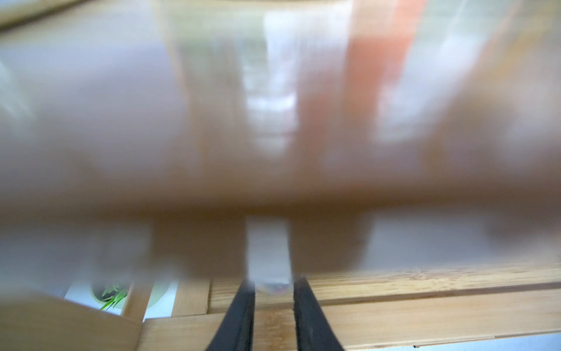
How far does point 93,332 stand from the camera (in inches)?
3.61

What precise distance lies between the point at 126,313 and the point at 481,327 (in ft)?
0.670

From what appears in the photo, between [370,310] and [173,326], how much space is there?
11.8 centimetres

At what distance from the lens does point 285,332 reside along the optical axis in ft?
0.374

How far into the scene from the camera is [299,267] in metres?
0.097

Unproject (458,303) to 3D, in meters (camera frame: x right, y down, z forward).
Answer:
(0.113, 0.075, 0.122)

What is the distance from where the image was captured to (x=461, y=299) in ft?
0.403

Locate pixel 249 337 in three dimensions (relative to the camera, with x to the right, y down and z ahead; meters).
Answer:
(-0.010, 0.062, 0.079)

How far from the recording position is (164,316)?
119 millimetres

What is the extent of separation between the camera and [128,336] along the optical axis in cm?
10.6

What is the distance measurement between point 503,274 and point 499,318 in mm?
31

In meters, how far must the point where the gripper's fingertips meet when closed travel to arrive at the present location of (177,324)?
0.070

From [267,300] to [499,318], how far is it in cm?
13.8

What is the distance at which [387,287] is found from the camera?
128 millimetres

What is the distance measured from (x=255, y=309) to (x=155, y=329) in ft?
0.191

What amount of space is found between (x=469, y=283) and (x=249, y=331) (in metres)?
0.148

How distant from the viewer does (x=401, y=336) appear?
0.111 meters

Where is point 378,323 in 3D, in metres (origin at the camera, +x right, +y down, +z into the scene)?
(0.060, 0.082, 0.115)

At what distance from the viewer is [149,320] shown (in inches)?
4.63
